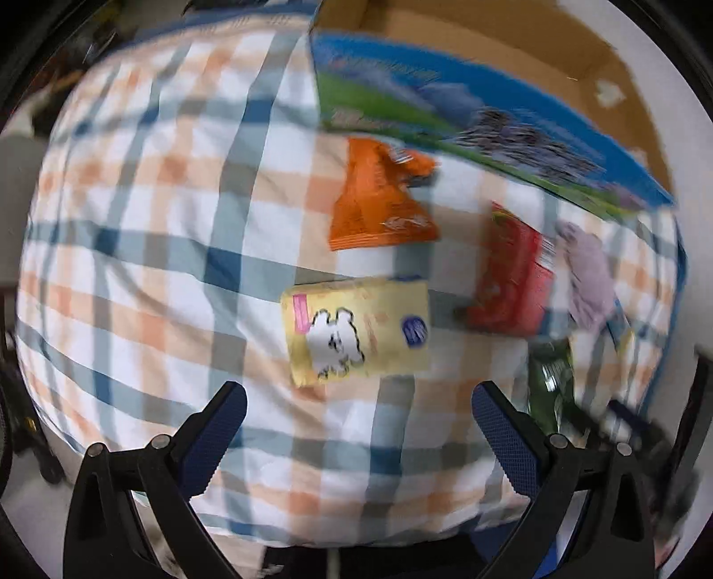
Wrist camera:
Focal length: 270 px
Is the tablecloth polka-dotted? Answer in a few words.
No, it's checked.
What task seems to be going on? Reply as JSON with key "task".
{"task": "picking up packets from the table, probably to put them in the box"}
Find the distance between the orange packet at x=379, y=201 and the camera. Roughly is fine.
roughly 21 cm
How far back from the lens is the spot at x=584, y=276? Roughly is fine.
roughly 24 cm
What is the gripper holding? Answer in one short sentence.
The gripper isn't holding anything.
